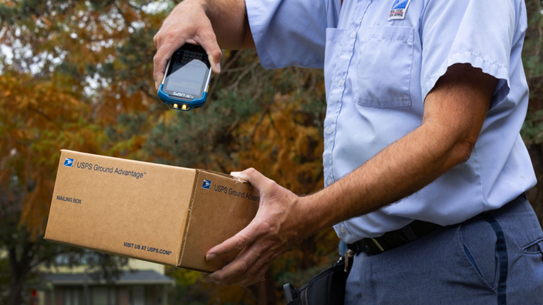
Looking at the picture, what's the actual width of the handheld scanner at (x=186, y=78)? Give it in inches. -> 2.9 inches.
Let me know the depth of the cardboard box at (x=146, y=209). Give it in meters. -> 1.109 meters.
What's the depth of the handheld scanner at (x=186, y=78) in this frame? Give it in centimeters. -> 122.2 centimeters.
